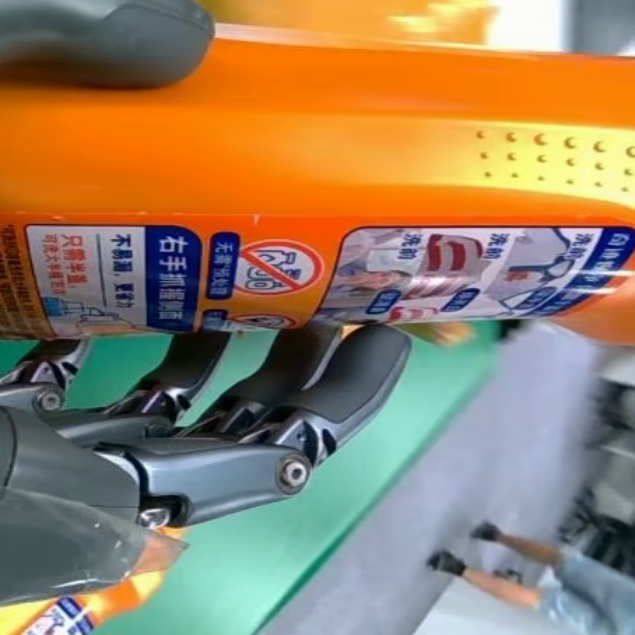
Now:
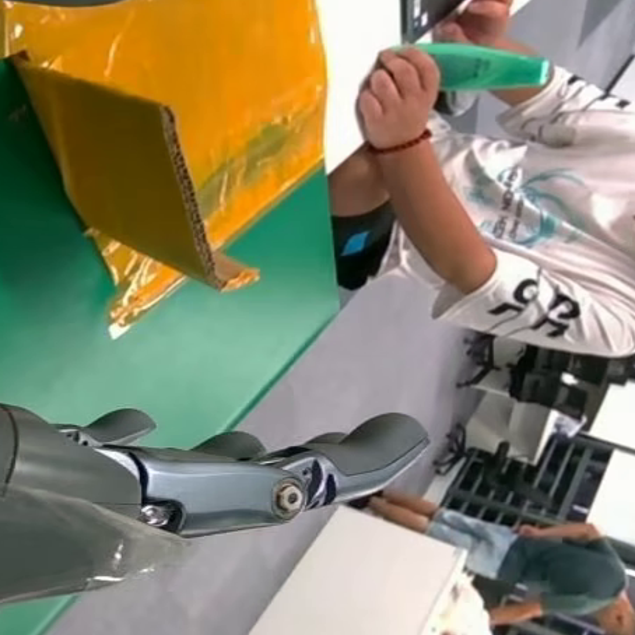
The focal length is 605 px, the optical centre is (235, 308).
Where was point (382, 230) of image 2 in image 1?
hidden
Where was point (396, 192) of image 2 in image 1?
hidden
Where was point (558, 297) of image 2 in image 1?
out of view
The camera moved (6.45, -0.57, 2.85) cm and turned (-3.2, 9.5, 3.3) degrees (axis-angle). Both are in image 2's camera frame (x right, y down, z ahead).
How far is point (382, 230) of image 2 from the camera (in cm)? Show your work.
Match in image 1: hidden, so can't triangulate
Depth ≈ 87.4 cm
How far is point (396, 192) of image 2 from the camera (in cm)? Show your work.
Match in image 1: hidden, so can't triangulate
Depth ≈ 77.5 cm
